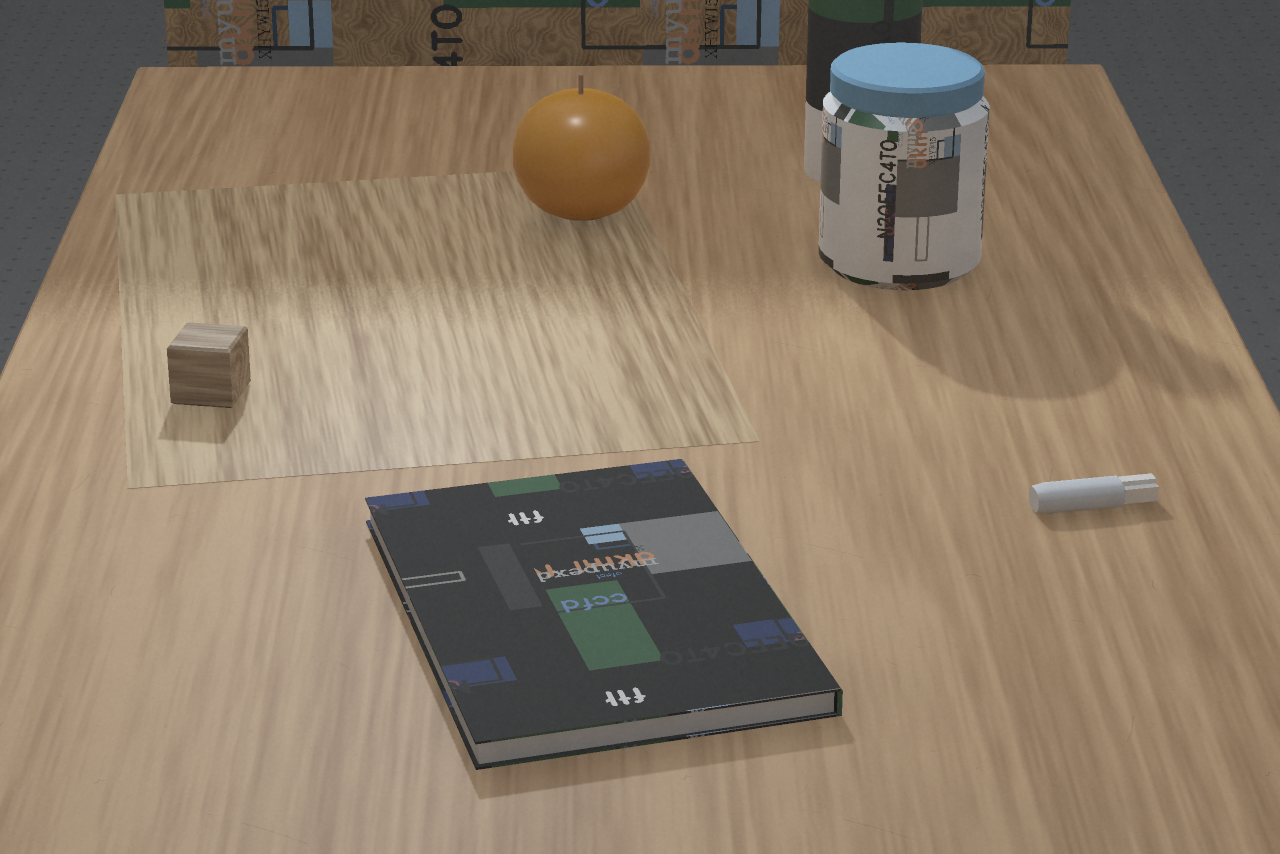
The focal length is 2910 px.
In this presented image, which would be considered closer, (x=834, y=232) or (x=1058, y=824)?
(x=1058, y=824)

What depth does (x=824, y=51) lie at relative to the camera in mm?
1529

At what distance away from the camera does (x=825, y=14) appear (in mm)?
1521

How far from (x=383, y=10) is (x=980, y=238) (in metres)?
0.618

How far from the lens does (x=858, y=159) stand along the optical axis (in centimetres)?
139.7

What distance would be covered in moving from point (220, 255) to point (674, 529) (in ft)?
1.290

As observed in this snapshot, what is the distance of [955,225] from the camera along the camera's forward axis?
1.411 metres

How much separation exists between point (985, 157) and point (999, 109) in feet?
0.852

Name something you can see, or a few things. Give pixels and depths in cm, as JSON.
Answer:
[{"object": "block", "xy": [208, 365], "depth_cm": 128.8}, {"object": "book", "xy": [594, 614], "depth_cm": 110.2}]

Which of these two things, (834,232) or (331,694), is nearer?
(331,694)

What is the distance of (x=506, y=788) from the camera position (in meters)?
1.012

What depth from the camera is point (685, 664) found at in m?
1.067

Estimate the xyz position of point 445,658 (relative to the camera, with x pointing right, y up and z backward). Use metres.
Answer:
(-0.072, -0.085, -1.071)

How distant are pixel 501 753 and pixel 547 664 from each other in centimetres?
5.3

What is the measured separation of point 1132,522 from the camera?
3.929 ft

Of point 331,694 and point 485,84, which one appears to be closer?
point 331,694

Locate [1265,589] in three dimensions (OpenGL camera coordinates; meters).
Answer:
(0.246, -0.064, -1.145)

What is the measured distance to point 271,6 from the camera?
1918 millimetres
